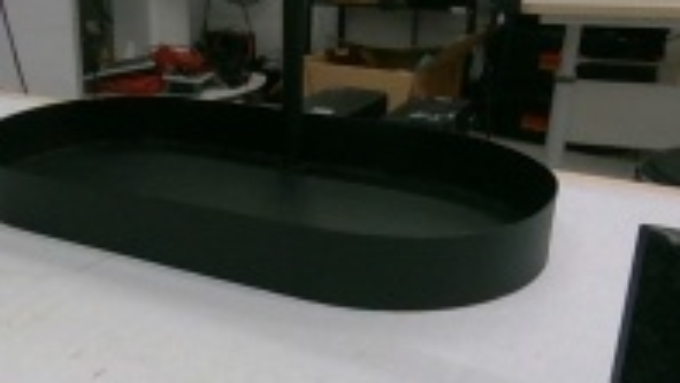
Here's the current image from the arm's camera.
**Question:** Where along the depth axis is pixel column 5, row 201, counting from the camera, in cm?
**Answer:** Its depth is about 33.4 centimeters.

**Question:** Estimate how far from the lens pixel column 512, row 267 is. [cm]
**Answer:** Its depth is about 29.6 centimeters.

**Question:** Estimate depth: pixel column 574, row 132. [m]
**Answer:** Estimated at 1.923 meters.

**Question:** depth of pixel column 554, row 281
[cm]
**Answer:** Maybe 31.4 centimeters.

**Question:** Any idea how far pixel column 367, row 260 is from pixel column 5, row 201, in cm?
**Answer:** About 17.7 centimeters apart.

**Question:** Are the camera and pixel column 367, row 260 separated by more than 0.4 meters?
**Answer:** No

